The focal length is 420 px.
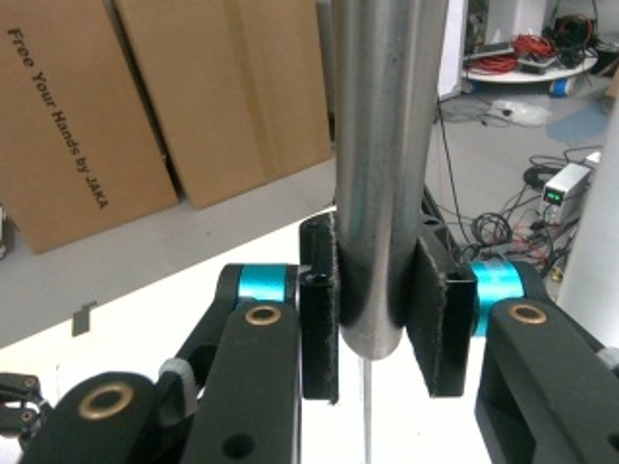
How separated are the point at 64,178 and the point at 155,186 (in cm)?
34.7

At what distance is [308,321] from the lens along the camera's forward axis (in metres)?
0.079

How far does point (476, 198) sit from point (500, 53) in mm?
1309

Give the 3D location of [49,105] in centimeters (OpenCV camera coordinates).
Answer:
(-93.3, -45.6, 153.6)

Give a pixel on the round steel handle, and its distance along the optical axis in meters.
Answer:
[383, 145], 0.074 meters

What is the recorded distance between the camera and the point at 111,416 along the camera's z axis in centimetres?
5.2

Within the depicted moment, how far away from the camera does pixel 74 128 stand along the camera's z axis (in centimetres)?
161.4

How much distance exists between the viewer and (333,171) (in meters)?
2.055

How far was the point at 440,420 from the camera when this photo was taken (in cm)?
37.5

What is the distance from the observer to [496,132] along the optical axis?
223.4 cm

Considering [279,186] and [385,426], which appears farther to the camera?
[279,186]

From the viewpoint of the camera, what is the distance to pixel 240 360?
0.191 feet

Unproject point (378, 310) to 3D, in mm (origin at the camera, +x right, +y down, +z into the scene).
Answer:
(15, 17, 92)

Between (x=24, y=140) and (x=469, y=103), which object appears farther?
(x=469, y=103)

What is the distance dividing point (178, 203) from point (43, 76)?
71.5 centimetres

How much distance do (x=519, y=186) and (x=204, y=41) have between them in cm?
144.1

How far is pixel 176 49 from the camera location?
61.77 inches
